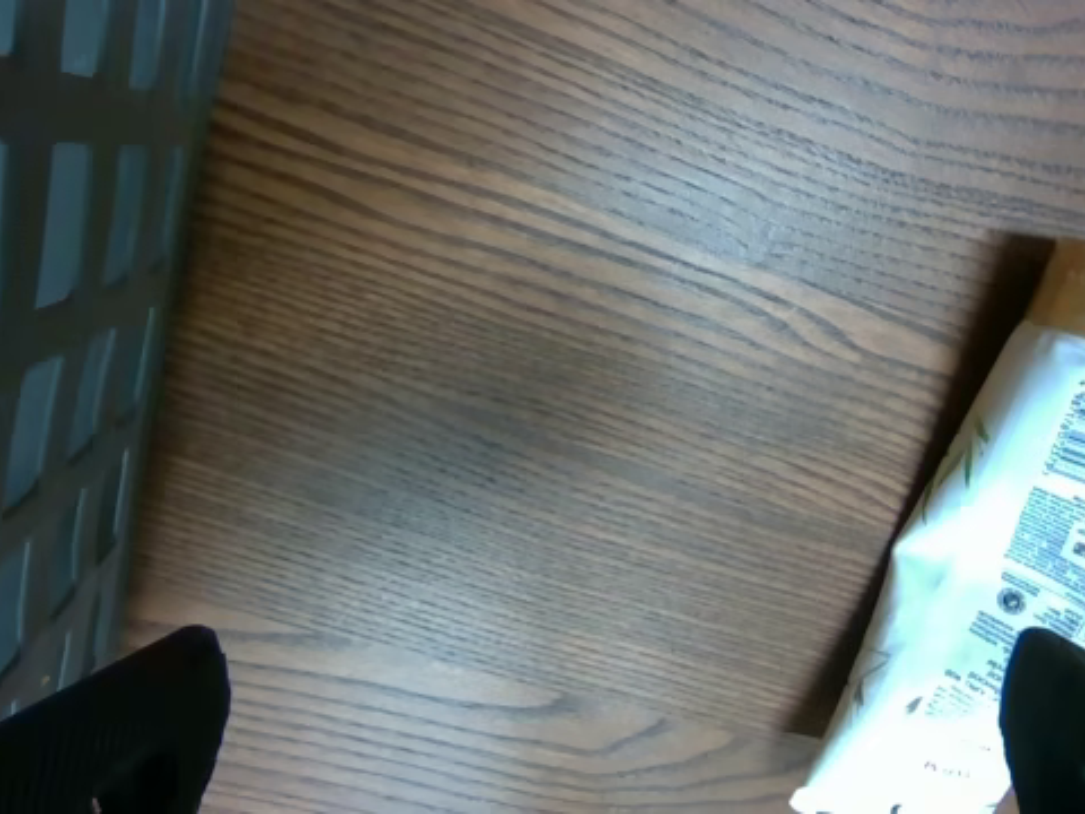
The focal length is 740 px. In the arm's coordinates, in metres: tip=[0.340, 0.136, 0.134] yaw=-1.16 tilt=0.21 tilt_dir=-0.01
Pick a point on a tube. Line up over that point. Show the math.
Tube: at (1018, 555)
Where the gripper would land: (561, 396)
Error right in the image ≈ 0.148 m
Error up in the image ≈ -0.050 m
Image right, in the arm's axes = (cos(yaw), sin(yaw)) = (cos(-1.16), sin(-1.16)) = (0.399, -0.917)
Image up, in the arm's axes = (-sin(yaw), cos(yaw)) = (0.917, 0.399)
Move = error right × image right + error up × image up = 0.148 × (0.399, -0.917) + (-0.050) × (0.917, 0.399) = (0.013, -0.156) m
New position = tip + move = (0.340, 0.136) + (0.013, -0.156) = (0.353, -0.020) m
Distance to move = √(0.013² + (-0.156)²) = 0.157 m
Lined up before moving (within 0.02 m)? 0.157 ≥ 0.02, so no
